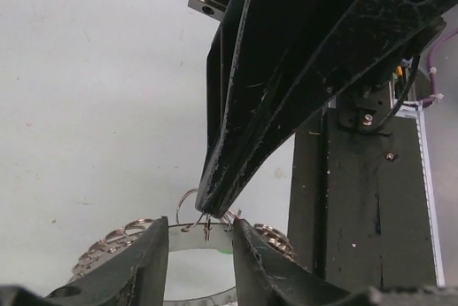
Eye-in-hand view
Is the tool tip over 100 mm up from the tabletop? Yes.
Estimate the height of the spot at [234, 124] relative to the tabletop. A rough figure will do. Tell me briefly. Its height is 251 mm.
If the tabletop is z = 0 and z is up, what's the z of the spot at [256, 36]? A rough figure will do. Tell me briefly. It's 281 mm up.
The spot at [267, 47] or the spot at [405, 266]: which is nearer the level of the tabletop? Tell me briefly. It's the spot at [405, 266].
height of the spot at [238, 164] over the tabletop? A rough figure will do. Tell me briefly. Its height is 235 mm.
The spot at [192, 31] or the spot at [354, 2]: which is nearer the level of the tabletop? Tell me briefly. The spot at [192, 31] is lower.
